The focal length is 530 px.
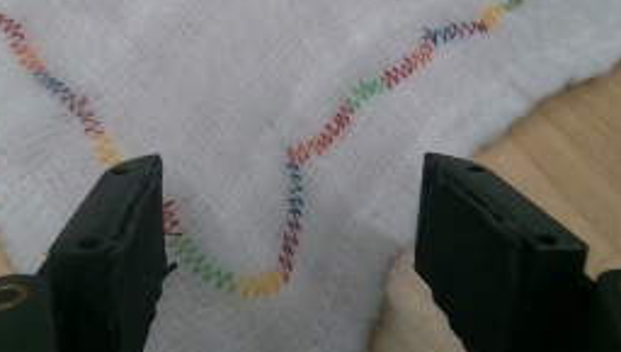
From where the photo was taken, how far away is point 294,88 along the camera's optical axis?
5.27 inches

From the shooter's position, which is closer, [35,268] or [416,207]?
[35,268]

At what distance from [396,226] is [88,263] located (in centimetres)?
7.5

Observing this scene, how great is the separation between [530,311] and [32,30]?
11.4 cm

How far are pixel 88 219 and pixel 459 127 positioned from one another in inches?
4.00

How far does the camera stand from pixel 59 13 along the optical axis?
0.412ft

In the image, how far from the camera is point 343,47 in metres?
0.142

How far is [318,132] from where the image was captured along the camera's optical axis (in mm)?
131

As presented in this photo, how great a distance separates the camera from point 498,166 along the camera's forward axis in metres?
0.140

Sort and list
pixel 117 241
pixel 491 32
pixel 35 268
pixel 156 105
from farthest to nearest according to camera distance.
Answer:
pixel 491 32 > pixel 156 105 > pixel 35 268 > pixel 117 241

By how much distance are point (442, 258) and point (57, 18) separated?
10.7 cm

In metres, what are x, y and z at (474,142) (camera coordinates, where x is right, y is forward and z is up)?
(0.042, 0.141, 0.009)

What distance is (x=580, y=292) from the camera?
0.233ft

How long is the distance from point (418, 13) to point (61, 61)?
9.8cm

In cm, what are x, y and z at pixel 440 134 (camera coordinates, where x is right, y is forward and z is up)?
(3.3, 14.0, 1.1)

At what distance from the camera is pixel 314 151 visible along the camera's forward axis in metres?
0.129

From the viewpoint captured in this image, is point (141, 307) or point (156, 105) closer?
point (141, 307)

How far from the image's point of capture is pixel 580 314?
71mm

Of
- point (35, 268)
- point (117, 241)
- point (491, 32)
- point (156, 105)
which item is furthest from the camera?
point (491, 32)

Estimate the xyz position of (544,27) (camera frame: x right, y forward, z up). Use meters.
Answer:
(0.068, 0.162, 0.044)

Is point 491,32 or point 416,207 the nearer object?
point 416,207

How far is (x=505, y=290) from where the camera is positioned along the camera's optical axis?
7.3cm
